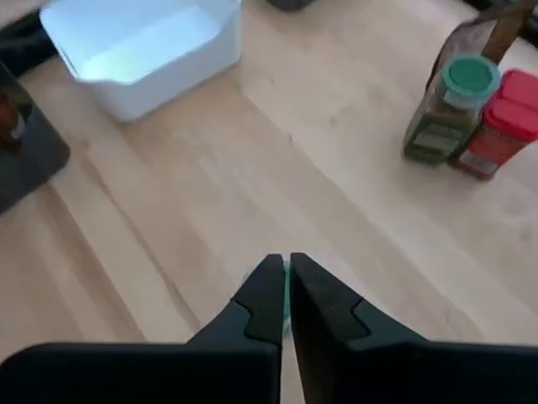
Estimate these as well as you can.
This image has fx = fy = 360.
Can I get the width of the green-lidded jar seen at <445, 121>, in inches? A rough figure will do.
About 2 in, judging by the image.
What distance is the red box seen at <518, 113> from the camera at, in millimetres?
That's 296 mm.
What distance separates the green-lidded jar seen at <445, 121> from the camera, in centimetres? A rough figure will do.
That's 31 cm.
